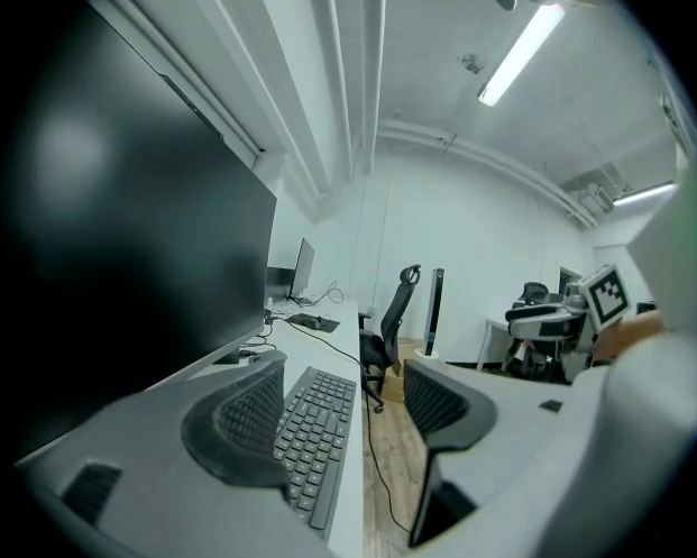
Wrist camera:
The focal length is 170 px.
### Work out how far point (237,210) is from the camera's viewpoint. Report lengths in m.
Looks like 0.242 meters.

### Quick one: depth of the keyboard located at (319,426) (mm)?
About 237 millimeters from the camera.

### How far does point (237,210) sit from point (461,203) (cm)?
Estimated: 263.1 centimeters.

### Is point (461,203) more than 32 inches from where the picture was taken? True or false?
True

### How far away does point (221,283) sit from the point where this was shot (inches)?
Depth: 9.0 inches.

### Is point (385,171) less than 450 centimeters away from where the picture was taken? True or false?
True

